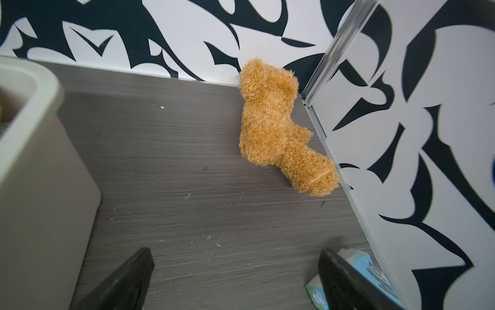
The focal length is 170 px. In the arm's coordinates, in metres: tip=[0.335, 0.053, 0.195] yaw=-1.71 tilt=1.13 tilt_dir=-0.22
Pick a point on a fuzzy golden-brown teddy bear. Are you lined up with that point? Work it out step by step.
Fuzzy golden-brown teddy bear: pixel (267, 120)
Spot straight below the gripper: (216, 282)
Gap right in the picture ≈ 0.039 m
Gap up in the picture ≈ 0.147 m
Picture right, in the arm's axes = (cos(yaw), sin(yaw)) = (cos(-1.71), sin(-1.71)) = (-0.139, -0.990)
Picture up, in the arm's axes = (-sin(yaw), cos(yaw)) = (0.990, -0.139)
Move = gap right · picture right + gap up · picture up = 0.039 · (-0.139, -0.990) + 0.147 · (0.990, -0.139) = (0.140, -0.059) m
Target = tip + move = (0.335, 0.053) + (0.140, -0.059) = (0.475, -0.006) m
Distance to move = √(0.140² + (-0.059)²) = 0.152 m
Lined up (within 0.02 m)? 0.152 ≥ 0.02, so no
